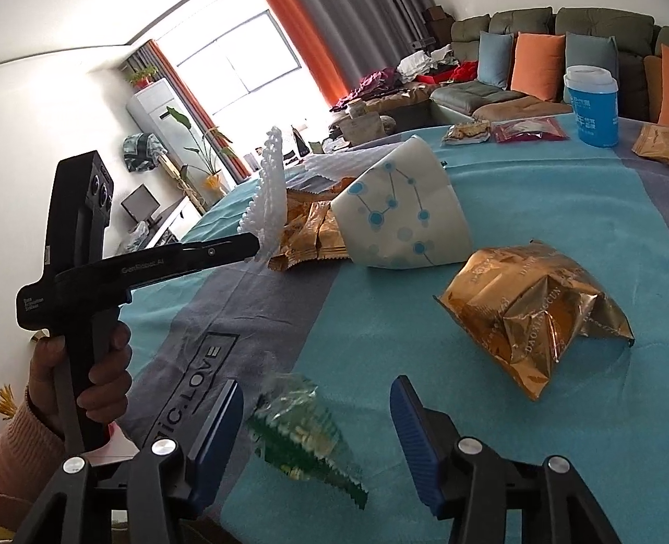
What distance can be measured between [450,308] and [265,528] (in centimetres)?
12.6

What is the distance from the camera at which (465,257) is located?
17.7 cm

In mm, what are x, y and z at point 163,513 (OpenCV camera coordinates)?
(-34, 48, 44)

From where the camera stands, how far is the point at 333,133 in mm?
1652

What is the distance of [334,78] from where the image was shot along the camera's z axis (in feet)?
10.128

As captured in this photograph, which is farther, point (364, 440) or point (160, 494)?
point (364, 440)

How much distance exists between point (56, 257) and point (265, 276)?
0.169 m

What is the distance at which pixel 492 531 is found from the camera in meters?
0.041

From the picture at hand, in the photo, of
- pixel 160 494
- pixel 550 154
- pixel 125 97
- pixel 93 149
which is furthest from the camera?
pixel 125 97

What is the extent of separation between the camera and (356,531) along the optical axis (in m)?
0.094

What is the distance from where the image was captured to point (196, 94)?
128.91 inches

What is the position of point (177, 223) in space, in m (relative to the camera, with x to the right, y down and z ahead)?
(-1.350, -0.446, 2.528)

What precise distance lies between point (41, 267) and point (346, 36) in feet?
11.442

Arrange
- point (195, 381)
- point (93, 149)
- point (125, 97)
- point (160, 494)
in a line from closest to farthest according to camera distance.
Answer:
point (160, 494)
point (195, 381)
point (93, 149)
point (125, 97)

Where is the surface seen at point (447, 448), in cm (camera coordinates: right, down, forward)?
(3.0, 4.5, 7.1)

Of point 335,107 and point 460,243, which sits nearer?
point 460,243

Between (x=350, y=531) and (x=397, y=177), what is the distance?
7.34 inches

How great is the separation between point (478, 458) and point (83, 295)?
0.183m

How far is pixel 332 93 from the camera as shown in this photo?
3209mm

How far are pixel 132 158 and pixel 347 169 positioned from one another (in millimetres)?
3222

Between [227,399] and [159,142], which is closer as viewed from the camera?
[227,399]

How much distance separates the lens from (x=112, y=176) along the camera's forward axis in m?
2.342

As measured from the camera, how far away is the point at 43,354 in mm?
124
